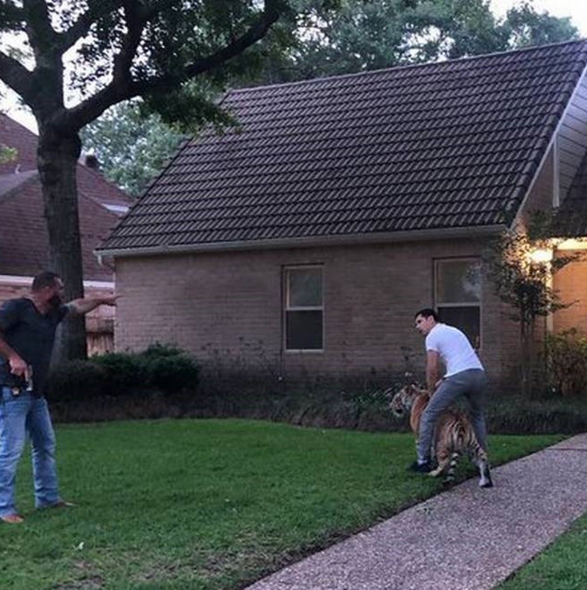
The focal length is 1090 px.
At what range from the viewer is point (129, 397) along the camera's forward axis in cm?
1766

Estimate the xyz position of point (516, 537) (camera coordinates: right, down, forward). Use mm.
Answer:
(1640, 1785, 7992)

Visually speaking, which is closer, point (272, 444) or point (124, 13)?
point (272, 444)

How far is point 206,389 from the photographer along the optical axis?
1934cm

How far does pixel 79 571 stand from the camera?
6.81 meters

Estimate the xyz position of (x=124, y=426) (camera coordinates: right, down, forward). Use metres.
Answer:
(-2.46, 1.91, 15.81)

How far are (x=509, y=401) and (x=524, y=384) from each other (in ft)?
1.33

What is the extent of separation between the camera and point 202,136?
75.5 feet

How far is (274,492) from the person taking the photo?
9305 mm

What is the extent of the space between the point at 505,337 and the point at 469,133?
4006 millimetres

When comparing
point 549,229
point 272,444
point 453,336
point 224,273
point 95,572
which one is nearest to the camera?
point 95,572

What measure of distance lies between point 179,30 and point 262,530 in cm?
1066

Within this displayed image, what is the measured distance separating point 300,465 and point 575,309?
28.7 ft

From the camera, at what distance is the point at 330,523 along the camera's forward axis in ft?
26.8

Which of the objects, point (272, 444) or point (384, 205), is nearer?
point (272, 444)

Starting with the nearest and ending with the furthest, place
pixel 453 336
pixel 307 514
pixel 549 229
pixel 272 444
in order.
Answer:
1. pixel 307 514
2. pixel 453 336
3. pixel 272 444
4. pixel 549 229

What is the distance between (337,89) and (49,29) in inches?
302

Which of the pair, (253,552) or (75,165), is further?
(75,165)

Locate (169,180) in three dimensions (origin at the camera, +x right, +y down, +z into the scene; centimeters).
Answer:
(-255, -236, 2231)

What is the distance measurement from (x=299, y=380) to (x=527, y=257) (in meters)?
5.09

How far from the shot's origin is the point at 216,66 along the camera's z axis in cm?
1788

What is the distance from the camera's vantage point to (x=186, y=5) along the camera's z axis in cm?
1641

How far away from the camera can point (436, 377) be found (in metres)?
10.1
